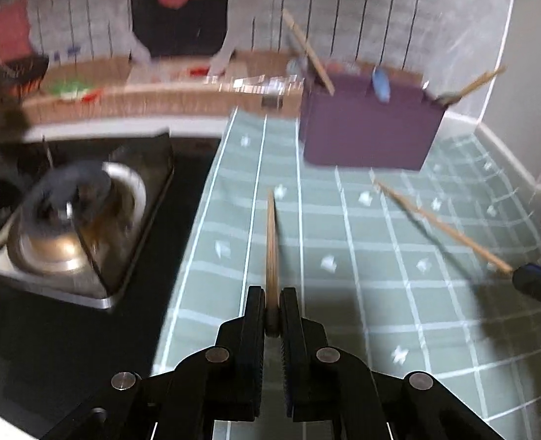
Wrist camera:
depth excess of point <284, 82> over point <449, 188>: 7.1 cm
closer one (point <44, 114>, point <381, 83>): Point <381, 83>
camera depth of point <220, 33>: 39.4 cm
